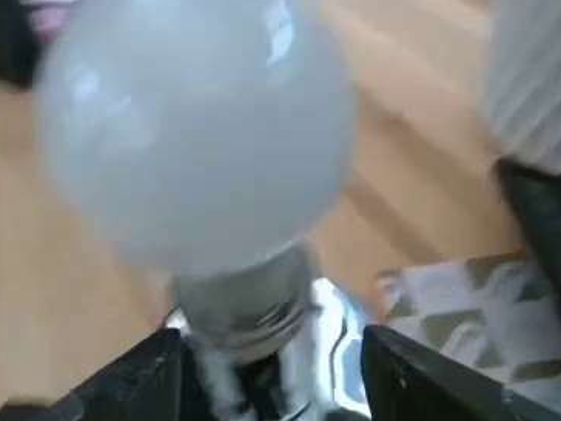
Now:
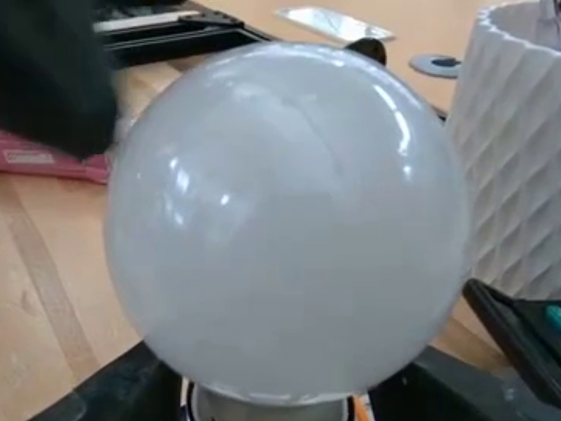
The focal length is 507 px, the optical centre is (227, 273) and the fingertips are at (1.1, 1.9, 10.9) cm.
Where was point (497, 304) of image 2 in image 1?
[529, 185]
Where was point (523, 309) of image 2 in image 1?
out of view
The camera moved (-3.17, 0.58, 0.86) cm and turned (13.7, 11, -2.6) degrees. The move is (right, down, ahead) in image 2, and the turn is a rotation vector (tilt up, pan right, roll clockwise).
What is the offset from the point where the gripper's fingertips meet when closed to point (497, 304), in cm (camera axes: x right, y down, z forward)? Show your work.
Match in image 1: (529, 185)
Lens distortion: small
With the camera's turn undone = (529, 185) rotated by (-13.7, -11, 2.6) degrees = (408, 320)
Shift in x = 408 - 497 = -89 px
Pixels from centre = 408 - 227 = 181 px
Depth = (focal length * move right - pixels from centre * move ahead) / shift = (507 * (-3.17) - 181 * 0.86) / (-89) = (-1607.19 - 155.66) / (-89) = -1762.85 / (-89) = 19.8 cm
Right of the camera = (x - centre x) * depth / focal length = (497 - 227) * 19.8 / 507 = 10.5 cm
Down from the camera = (y - centre y) * depth / focal length = (304 - 273) * 19.8 / 507 = 1.2 cm
Offset = (right, down, depth) - fingertips = (10.5, 1.2, 19.8) - (1.1, 1.9, 10.9) = (9.4, -0.7, 8.9) cm
Is that point where the fingertips would close? no
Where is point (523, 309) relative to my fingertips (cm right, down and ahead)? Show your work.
Match in image 1: out of view, so can't triangulate
Estimated depth ~ 20.8 cm
Right of the camera ~ 12.3 cm
Down from the camera ~ 1.5 cm
Offset = (right, down, depth) - fingertips = (12.3, 1.5, 20.8) - (1.1, 1.9, 10.9) = (11.2, -0.4, 9.9) cm
Is that point where the fingertips would close? no
